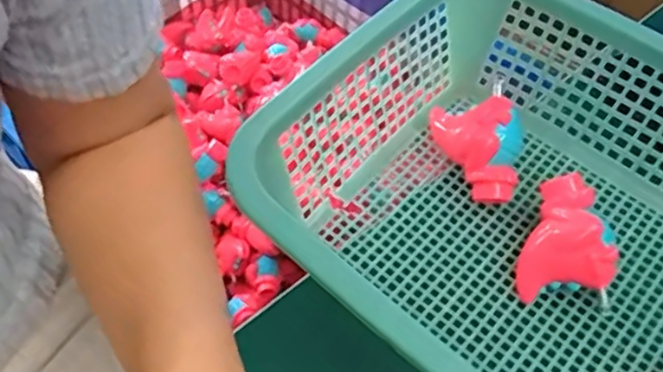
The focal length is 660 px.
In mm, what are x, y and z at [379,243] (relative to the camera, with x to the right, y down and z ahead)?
(31, 38, 430)

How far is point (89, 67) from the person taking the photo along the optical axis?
0.29 meters

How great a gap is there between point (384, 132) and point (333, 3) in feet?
2.52

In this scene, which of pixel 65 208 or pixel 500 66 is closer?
pixel 65 208

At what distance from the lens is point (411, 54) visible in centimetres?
44.5

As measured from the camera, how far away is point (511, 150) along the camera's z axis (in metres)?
0.43

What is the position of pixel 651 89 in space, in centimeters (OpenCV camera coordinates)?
(20.6, -6.2, 42.3)

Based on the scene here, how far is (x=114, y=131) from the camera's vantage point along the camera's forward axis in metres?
0.34

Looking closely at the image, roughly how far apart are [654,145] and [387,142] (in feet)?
0.59

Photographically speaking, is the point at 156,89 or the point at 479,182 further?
the point at 479,182

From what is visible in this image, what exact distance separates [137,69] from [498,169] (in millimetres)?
232

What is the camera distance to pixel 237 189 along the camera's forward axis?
34.1 centimetres

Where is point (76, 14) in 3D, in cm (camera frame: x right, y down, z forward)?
(-10.3, -7.0, 26.6)

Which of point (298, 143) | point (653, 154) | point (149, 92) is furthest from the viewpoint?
point (653, 154)

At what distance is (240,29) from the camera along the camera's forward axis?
1032 millimetres

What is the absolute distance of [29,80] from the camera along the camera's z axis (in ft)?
0.94

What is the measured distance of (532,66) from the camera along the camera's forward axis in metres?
0.47

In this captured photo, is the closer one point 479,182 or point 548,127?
point 479,182

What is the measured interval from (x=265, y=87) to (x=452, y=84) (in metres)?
0.51

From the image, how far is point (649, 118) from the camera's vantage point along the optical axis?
17.07 inches

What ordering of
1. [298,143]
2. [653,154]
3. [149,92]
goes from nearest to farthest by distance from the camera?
1. [149,92]
2. [298,143]
3. [653,154]

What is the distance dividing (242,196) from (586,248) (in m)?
0.20

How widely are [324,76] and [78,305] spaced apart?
8.07 inches
